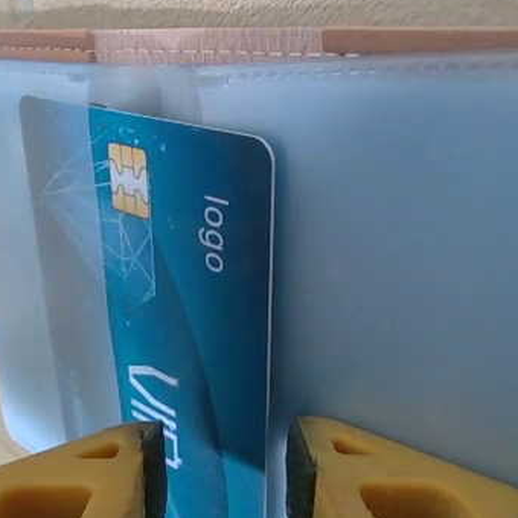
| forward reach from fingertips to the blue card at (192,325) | 0.8 centimetres |
